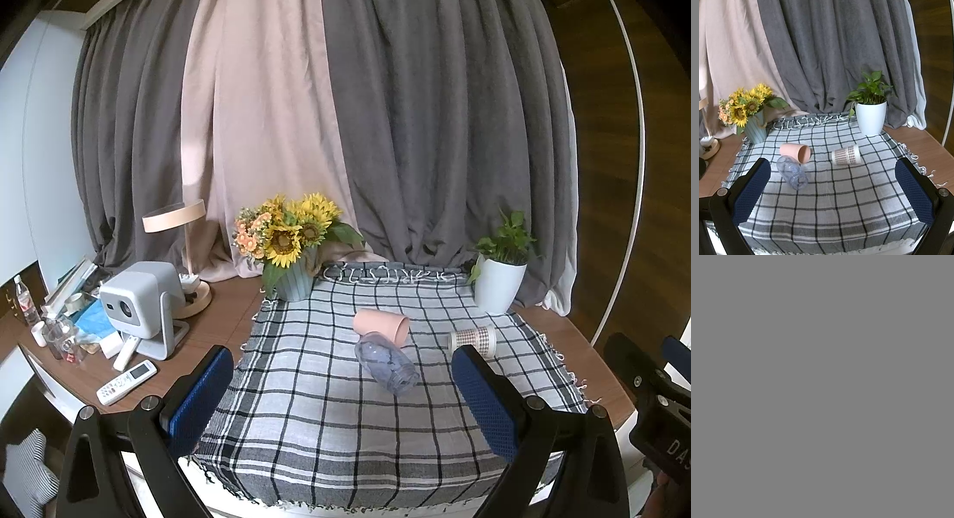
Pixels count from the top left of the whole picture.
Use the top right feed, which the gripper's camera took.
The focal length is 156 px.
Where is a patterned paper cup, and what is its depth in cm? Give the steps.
Pixel: (846, 155)
Edges: (831, 158), (860, 153)
Apparent span = sqrt((860 - 831)^2 + (158 - 153)^2) = 29 px
True span ≈ 9.6 cm
Depth = focal length * true span / apparent span = 156 * 9.6 / 29 = 51.6 cm
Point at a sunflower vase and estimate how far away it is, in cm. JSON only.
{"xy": [754, 127], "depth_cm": 66.0}
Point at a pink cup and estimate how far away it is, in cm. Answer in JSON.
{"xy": [795, 152], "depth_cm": 52.9}
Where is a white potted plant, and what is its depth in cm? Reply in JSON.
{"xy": [871, 115], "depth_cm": 62.8}
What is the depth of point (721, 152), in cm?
64.8
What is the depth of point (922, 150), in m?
0.539
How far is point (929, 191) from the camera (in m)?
0.065
